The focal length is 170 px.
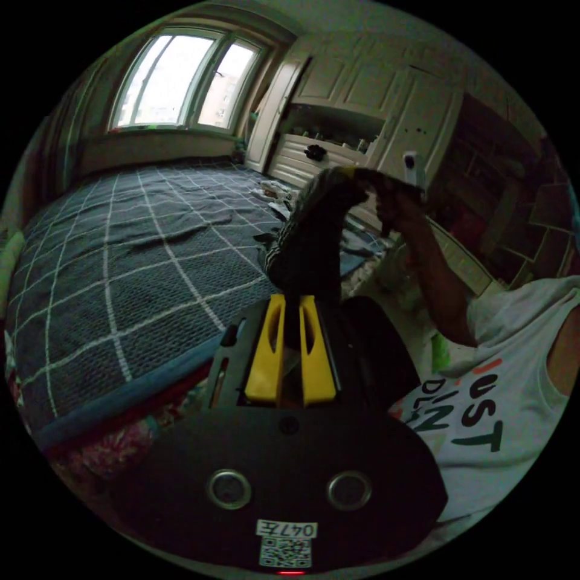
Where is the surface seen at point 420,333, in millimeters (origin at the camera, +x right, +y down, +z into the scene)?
(2194, 659, 2392)

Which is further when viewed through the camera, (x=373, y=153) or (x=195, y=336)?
(x=373, y=153)

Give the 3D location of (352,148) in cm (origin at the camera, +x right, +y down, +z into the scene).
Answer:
(78.4, -190.5, 164.5)

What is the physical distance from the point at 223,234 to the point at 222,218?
0.760ft

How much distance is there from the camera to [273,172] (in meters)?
2.326

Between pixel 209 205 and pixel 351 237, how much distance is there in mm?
1262

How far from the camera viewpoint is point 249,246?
0.851 meters

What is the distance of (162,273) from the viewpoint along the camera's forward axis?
0.513 meters

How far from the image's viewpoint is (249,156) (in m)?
2.395

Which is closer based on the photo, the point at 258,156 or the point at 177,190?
the point at 177,190

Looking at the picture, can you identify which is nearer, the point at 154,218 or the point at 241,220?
the point at 154,218

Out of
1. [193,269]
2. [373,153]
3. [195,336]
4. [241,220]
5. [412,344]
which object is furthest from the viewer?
[412,344]

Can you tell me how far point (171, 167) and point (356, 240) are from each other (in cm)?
275.1

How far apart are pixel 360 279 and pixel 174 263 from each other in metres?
1.056

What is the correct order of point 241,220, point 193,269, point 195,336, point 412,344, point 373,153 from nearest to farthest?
point 195,336, point 193,269, point 241,220, point 373,153, point 412,344

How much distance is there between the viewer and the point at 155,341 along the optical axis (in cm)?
34.0

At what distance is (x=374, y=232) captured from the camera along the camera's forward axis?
1.904 metres

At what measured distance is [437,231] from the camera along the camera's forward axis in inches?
57.18

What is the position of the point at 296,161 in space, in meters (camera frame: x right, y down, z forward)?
(0.067, -1.961, 2.051)

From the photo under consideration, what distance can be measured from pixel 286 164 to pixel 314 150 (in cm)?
53.3

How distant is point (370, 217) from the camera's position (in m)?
1.851

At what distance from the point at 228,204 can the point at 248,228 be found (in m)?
0.429

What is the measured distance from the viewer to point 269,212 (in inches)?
52.24
